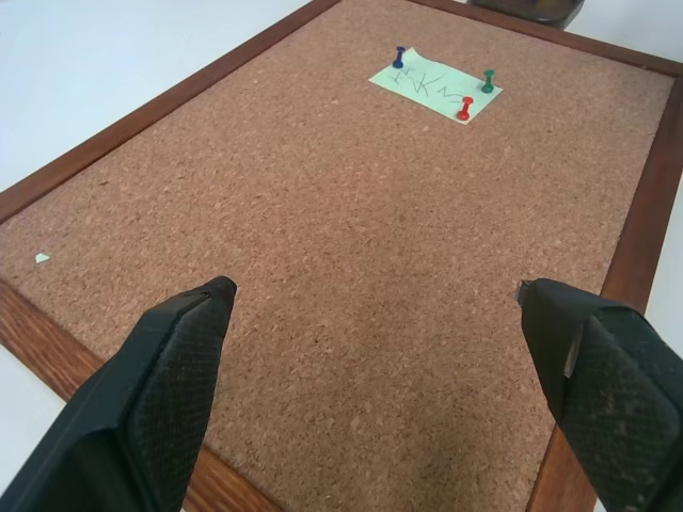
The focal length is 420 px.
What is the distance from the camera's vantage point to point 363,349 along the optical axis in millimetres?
170

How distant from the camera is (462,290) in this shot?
0.186m

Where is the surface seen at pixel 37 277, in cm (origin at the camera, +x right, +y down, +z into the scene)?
(-13.8, 0.7, 19.0)

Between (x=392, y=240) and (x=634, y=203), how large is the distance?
13.2 cm

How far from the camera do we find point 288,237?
204mm

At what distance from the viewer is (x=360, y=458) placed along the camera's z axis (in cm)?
14.6

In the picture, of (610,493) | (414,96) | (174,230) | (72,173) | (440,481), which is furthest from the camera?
(414,96)

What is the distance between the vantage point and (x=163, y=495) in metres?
0.066

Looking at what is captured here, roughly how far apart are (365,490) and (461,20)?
350 mm

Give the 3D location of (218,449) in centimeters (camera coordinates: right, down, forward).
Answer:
(-4.3, 6.6, 14.8)

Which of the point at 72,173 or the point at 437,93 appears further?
the point at 437,93

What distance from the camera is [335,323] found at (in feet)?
0.579

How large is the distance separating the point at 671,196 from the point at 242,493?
251 millimetres

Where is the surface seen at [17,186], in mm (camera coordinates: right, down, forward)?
(-175, -41, 224)

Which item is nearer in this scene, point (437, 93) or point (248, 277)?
point (248, 277)

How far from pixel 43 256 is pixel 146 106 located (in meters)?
0.121

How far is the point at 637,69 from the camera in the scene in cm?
29.6

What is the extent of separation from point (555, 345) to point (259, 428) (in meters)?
0.109

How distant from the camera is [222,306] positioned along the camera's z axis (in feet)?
0.328

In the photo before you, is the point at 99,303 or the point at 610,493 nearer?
the point at 610,493

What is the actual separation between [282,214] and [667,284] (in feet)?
0.609

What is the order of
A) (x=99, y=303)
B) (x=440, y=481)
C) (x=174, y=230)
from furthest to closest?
(x=174, y=230) > (x=99, y=303) > (x=440, y=481)

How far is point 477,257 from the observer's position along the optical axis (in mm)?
197
